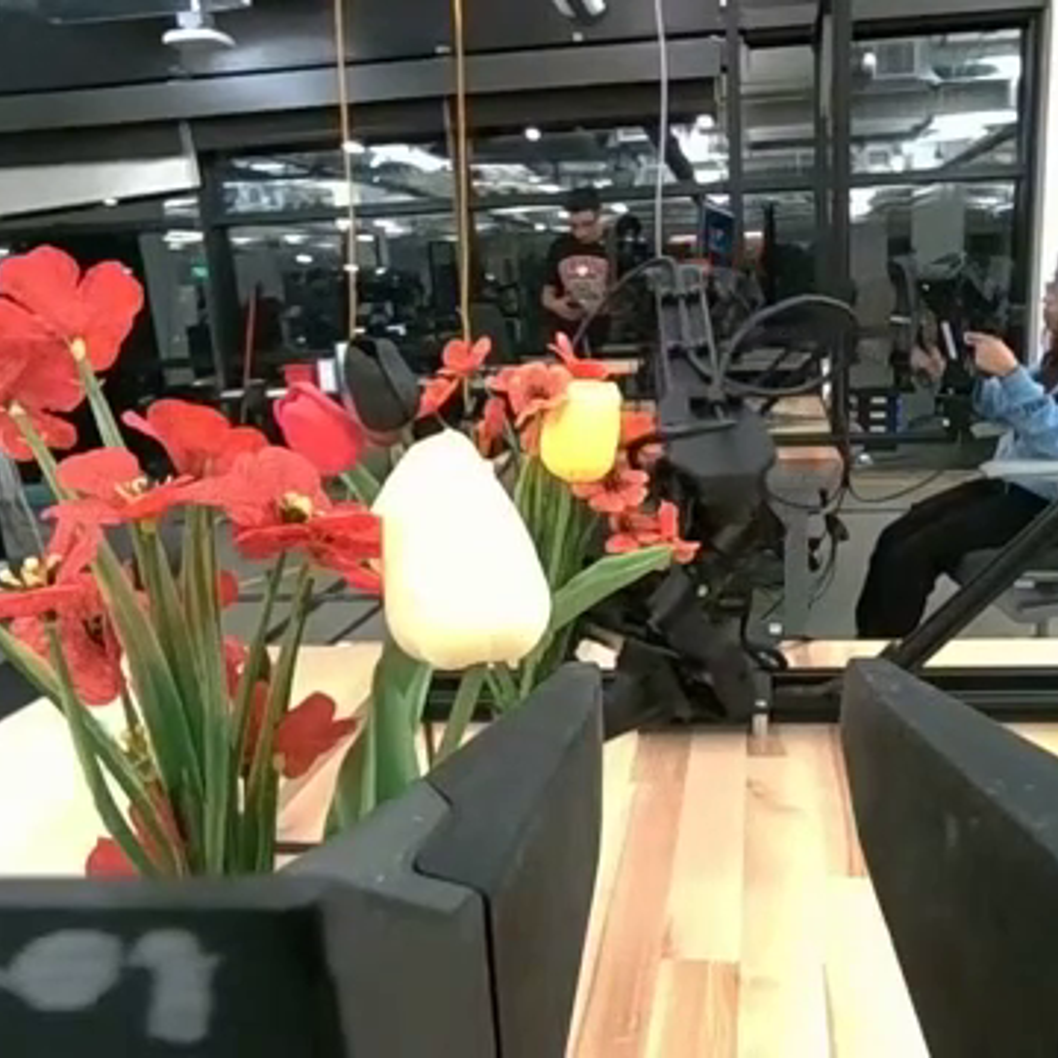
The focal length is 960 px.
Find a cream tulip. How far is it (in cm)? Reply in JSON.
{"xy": [465, 577], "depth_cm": 20.4}
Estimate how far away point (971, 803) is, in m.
0.074
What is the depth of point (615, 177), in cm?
478.7
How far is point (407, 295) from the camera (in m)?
4.883
